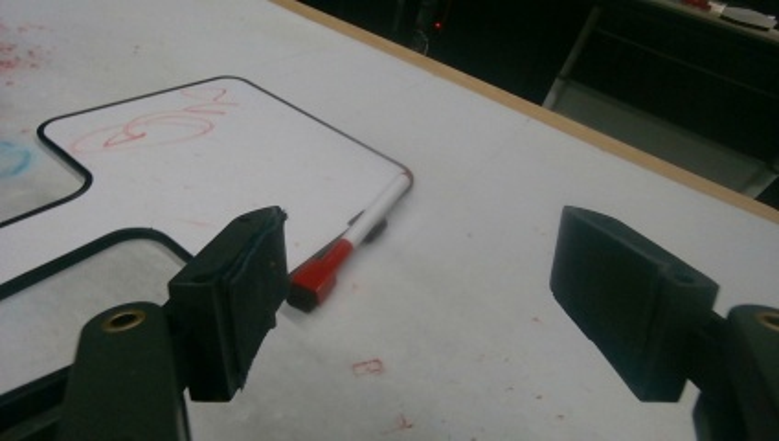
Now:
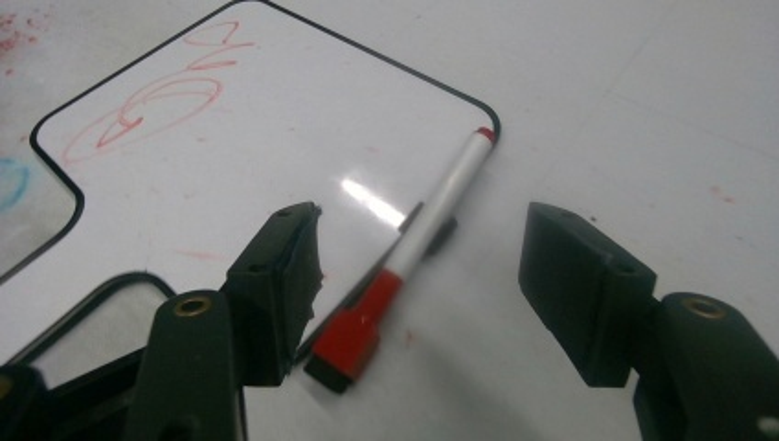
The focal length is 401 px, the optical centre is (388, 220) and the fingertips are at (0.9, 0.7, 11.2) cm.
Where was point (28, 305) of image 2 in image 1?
[29, 244]
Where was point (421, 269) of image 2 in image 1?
[361, 249]
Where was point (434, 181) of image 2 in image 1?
[371, 200]
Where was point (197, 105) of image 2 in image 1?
[193, 133]
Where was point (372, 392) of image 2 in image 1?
[329, 316]
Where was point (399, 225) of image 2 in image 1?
[348, 221]
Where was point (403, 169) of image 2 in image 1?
[349, 192]
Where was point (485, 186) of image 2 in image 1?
[404, 208]
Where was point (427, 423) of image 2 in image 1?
[372, 341]
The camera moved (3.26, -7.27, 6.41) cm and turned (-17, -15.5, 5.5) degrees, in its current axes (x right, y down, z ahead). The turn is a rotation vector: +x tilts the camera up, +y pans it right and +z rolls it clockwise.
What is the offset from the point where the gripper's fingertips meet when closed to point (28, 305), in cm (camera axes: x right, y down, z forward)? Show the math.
Same point in image 1: (29, 244)
Lens distortion: small
Corrected for the turn = (29, 244) rotated by (17, 15.5, -5.5) degrees = (184, 154)
Shift in x = 184 − 28 = 156 px
Pixels from centre = 184 − 388 = -204 px
Depth = (focal length × move right − pixels from centre × move ahead) / shift = (401 × 3.26 − (-204) × 6.41) / 156 = (1307.26 − (-1307.64)) / 156 = 2614.9 / 156 = 16.8 cm
Right of the camera ≈ -15.3 cm
Down from the camera ≈ 3.6 cm
Offset = (right, down, depth) − fingertips = (-15.3, 3.6, 16.8) − (0.9, 0.7, 11.2) = (-16.2, 2.9, 5.6) cm
Would the fingertips close on that exact spot? no
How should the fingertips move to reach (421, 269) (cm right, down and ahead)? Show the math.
Same point in image 1: (361, 249)
Lens distortion: small
Corrected for the turn = (361, 249) rotated by (17, 15.5, -5.5) degrees = (469, 124)
Shift in y = 124 − 269 = -145 px
Pixels from centre = 124 − 220 = -96 px
Depth = (focal length × move down − pixels from centre × move ahead) / shift = (401 × (-7.27) − (-96) × 6.41) / (-145) = (-2915.27 − (-615.36)) / (-145) = -2299.91 / (-145) = 15.9 cm
Right of the camera = (x − centre x) × depth / focal length = (421 − 388) × 15.9 / 401 = 1.3 cm
Down from the camera = (y − centre y) × depth / focal length = (269 − 220) × 15.9 / 401 = 1.9 cm
Offset = (right, down, depth) − fingertips = (1.3, 1.9, 15.9) − (0.9, 0.7, 11.2) = (0.4, 1.2, 4.7) cm
Would the fingertips close on that exact spot? no
